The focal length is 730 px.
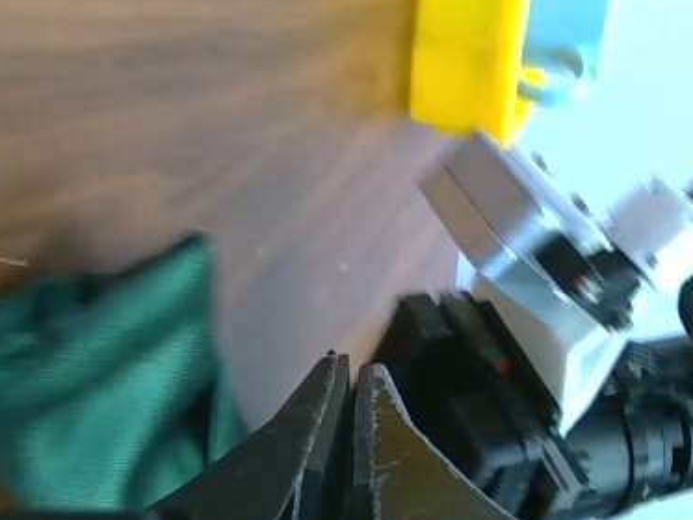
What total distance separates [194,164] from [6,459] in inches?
3.84

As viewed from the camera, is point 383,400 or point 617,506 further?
point 617,506

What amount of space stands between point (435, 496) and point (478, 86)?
350mm

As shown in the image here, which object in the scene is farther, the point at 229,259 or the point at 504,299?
the point at 229,259

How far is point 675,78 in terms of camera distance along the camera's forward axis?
2.145 feet

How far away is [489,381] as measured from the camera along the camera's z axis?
0.204 metres

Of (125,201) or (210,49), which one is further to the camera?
(210,49)

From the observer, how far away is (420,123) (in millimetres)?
472

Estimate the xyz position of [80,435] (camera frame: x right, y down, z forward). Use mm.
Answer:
(-52, 35, 146)

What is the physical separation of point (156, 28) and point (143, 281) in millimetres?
63

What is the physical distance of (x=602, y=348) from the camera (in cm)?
18.7

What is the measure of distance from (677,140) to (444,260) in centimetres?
25.6

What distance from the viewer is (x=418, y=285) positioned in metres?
0.563

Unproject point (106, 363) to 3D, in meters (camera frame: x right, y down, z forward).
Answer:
(-0.048, 0.021, 0.150)

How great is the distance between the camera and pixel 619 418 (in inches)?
9.02

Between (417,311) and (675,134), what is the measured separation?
557mm

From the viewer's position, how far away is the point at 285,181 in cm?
27.2

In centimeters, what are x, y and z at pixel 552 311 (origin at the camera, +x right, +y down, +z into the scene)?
(5.3, 1.3, 18.3)

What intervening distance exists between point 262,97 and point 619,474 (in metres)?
0.169

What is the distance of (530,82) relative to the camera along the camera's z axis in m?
0.410

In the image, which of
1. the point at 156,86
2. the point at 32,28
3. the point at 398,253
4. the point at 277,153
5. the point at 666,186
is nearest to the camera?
the point at 32,28

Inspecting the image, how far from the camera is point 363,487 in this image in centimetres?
8.3

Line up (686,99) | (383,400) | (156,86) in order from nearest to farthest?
(383,400) → (156,86) → (686,99)
